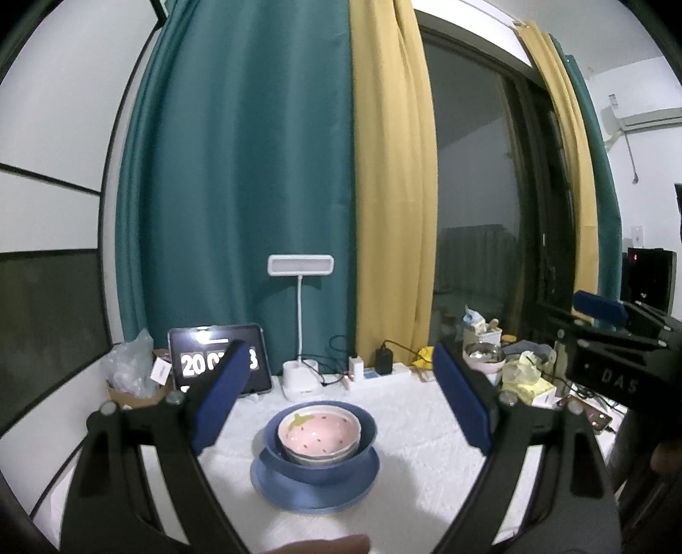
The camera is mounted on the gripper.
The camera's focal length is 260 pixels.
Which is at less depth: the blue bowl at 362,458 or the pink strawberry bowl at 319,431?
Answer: The blue bowl
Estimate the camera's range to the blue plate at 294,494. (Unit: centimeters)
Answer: 28 cm
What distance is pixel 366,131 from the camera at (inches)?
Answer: 24 in
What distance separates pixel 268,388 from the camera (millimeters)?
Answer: 596 mm
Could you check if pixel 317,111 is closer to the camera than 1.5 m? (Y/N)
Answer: Y
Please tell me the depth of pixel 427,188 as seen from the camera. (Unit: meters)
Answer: 0.65 m
